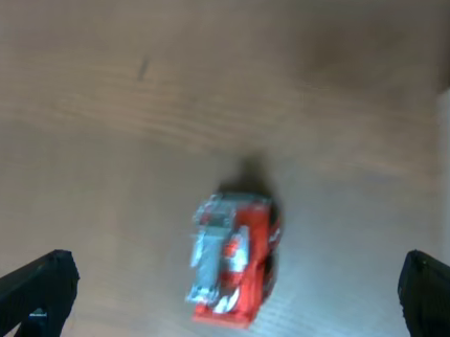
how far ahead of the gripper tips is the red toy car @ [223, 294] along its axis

Still 0.102 metres.

